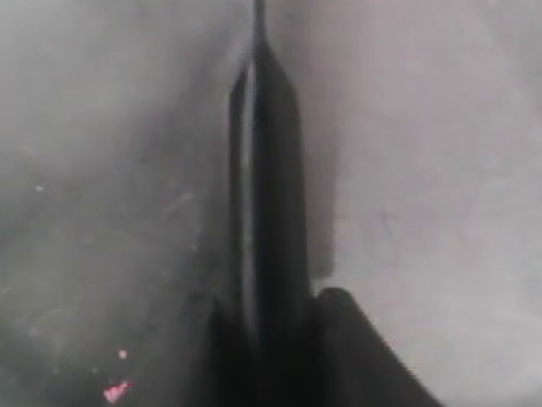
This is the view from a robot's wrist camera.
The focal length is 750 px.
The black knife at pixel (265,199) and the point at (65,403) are 5.4 centimetres apart.
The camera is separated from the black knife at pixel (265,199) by 11.4 centimetres.
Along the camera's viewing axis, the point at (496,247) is 13.1 centimetres out.
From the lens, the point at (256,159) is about 11.6 centimetres away.
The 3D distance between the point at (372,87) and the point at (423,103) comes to 0.9 centimetres.
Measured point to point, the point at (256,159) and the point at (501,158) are 4.2 centimetres apart.
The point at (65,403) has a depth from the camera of 13.3 centimetres.
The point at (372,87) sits 12.3 centimetres from the camera.
